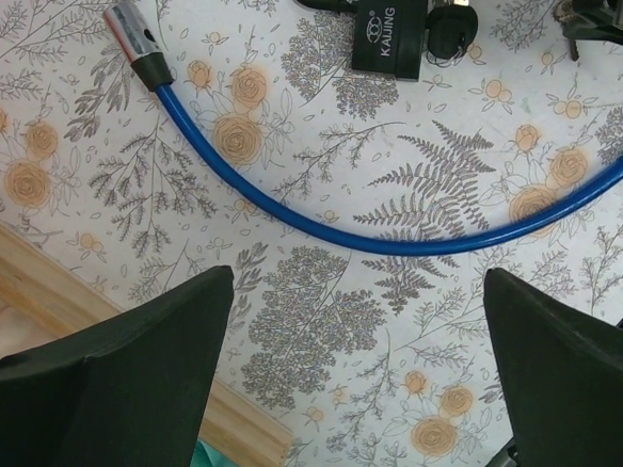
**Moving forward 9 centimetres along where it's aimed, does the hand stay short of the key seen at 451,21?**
Yes

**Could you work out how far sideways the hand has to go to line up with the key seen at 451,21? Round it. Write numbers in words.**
Six centimetres to the right

